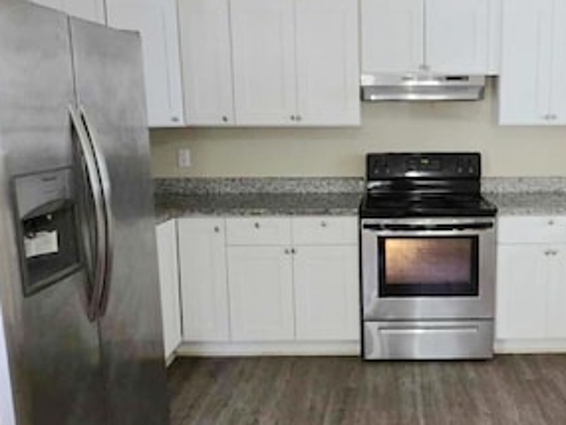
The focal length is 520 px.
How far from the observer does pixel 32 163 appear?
1.69 m

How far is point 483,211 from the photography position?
115 inches

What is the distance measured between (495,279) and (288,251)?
128 centimetres

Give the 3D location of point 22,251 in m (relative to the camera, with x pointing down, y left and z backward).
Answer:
(0.10, 0.70, -1.66)

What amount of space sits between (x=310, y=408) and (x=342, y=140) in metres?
1.79

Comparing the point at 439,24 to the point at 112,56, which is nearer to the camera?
the point at 112,56

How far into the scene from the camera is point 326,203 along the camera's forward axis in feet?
11.1

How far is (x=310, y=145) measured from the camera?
3725mm

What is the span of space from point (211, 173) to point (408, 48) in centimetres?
166

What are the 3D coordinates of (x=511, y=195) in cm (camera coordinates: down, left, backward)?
(-12, -161, -338)

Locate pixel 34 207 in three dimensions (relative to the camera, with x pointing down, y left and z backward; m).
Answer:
(-0.02, 0.69, -1.70)

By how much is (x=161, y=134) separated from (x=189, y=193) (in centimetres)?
47

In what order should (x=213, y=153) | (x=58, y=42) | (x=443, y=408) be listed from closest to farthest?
(x=58, y=42)
(x=443, y=408)
(x=213, y=153)

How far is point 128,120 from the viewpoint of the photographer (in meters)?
2.20

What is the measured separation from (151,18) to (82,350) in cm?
217

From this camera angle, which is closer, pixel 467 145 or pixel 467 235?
pixel 467 235

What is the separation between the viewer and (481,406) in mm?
2626

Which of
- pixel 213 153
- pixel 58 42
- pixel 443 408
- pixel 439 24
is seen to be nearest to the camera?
pixel 58 42

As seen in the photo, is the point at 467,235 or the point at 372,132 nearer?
the point at 467,235

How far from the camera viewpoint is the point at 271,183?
3824 mm

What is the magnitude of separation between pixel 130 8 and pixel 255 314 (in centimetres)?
200

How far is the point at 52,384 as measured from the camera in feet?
5.93

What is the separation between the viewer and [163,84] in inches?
135
